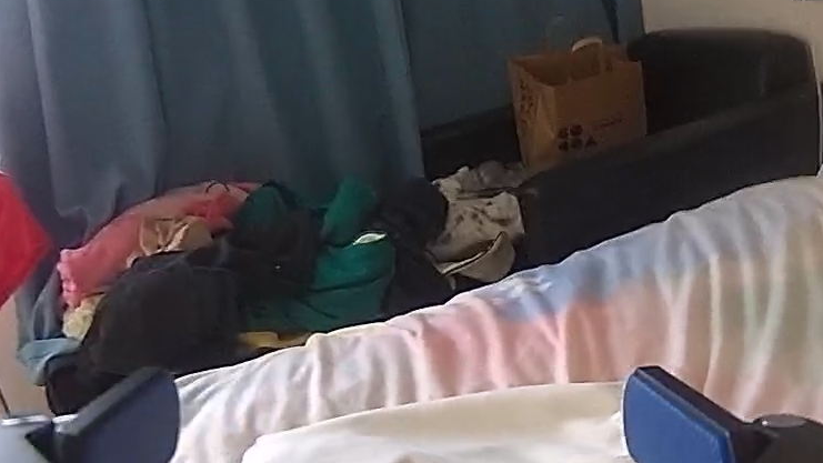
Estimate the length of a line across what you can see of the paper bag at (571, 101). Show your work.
Actual span ≈ 29.1 cm
Opposite edges: (514, 118), (643, 82)
Span in the image = √((643 - 514)² + (118 - 82)²) = 134 px
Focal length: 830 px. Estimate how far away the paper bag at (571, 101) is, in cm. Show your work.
Depth = focal length · actual span / span in the image = 830 · 29.1 / 134 = 180.2 cm
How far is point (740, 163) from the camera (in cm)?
133.5
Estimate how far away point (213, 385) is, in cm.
80.5
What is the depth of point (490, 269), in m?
1.405
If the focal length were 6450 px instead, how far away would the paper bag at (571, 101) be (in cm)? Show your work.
Depth = focal length · actual span / span in the image = 6450 · 29.1 / 134 = 1400.7 cm
